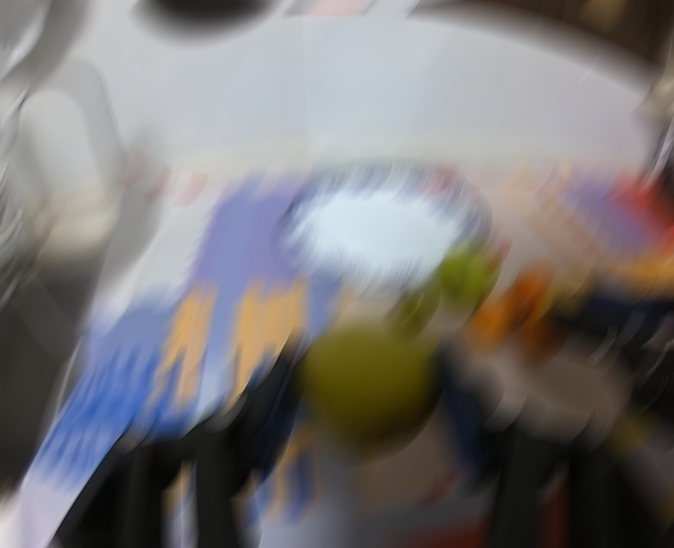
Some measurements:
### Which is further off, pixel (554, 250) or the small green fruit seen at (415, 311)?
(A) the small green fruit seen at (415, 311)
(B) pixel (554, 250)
B

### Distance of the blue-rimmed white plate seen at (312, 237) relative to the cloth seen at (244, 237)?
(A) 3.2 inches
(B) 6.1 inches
A

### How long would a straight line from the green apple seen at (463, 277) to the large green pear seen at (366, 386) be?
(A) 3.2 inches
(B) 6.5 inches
B

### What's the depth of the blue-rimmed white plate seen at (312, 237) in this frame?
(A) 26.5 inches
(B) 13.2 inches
B

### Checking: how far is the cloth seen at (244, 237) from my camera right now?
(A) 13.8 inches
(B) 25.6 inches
A

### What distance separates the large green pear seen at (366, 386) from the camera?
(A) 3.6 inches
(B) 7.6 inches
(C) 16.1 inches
A

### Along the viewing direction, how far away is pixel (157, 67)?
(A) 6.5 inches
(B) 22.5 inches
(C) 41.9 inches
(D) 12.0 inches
D

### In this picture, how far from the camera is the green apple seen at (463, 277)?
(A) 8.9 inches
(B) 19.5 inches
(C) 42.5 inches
A

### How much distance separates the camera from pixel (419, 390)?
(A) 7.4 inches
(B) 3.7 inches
B

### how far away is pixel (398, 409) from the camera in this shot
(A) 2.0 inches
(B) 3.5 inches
B

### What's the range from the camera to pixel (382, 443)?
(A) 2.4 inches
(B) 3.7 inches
B

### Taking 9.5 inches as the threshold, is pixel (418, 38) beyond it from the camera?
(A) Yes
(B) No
A

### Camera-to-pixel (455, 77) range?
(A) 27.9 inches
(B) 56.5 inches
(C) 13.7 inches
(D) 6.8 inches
C

